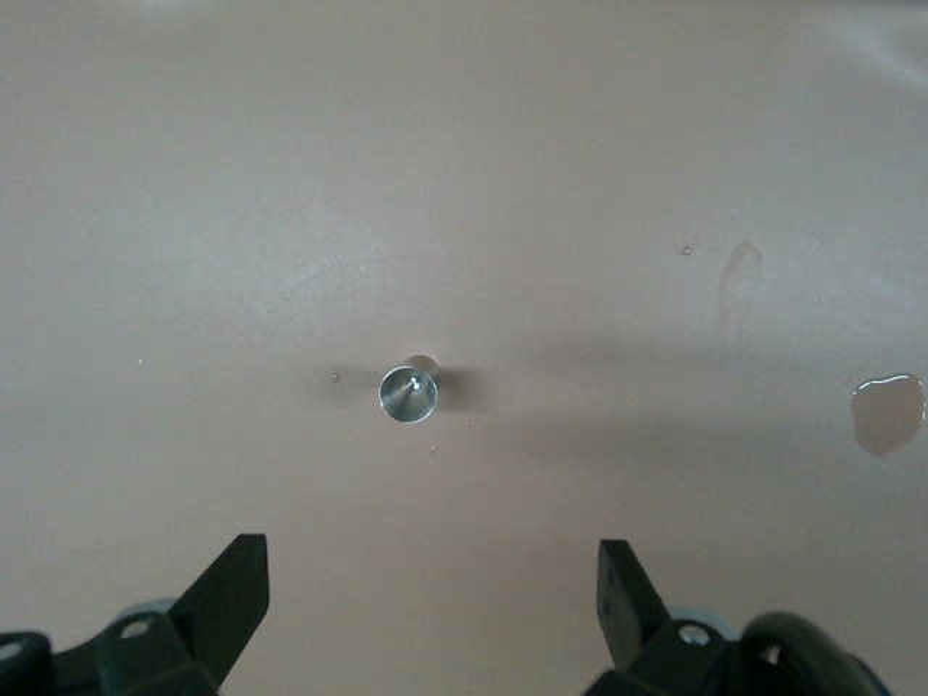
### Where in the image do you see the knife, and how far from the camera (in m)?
No knife in view, so I can't say.

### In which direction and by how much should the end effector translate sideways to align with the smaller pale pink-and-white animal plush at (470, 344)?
I can't answer that: there isn't a smaller pale pink-and-white animal plush in the photo.

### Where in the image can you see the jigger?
(408, 395)

